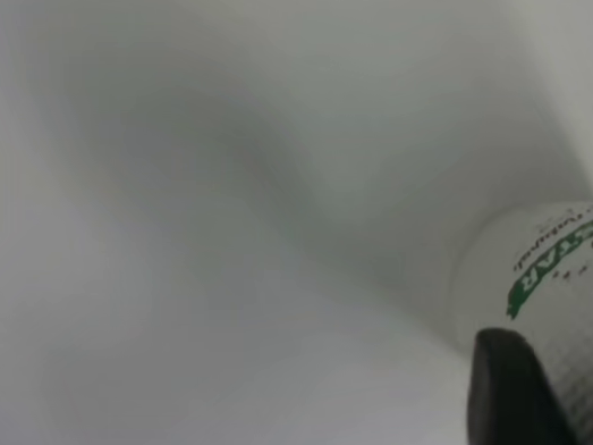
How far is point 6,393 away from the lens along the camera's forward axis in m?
0.22

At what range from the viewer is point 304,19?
0.22 m

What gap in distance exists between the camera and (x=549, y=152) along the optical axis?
0.747 feet

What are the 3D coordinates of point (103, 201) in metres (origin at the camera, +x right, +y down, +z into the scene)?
(-0.059, -0.006, 0.216)

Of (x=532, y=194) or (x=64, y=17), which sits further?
(x=532, y=194)

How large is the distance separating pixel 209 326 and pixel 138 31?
0.09 metres

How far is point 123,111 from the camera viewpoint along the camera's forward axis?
21.3 centimetres

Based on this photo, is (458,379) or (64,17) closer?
(64,17)

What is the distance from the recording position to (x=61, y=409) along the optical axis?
22.1 cm

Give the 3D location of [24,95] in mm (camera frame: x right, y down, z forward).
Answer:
(-80, -37, 210)

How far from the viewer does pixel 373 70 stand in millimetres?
220

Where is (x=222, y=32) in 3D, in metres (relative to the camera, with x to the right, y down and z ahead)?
(-0.022, -0.058, 0.214)

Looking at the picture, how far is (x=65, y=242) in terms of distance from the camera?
0.708ft

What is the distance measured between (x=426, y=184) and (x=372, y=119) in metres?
0.03

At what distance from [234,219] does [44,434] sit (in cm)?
8.9

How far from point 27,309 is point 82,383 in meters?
0.03

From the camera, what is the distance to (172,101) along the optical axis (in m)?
0.21

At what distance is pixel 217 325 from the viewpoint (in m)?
0.22

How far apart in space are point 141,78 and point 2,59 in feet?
0.13

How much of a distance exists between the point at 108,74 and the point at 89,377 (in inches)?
3.69
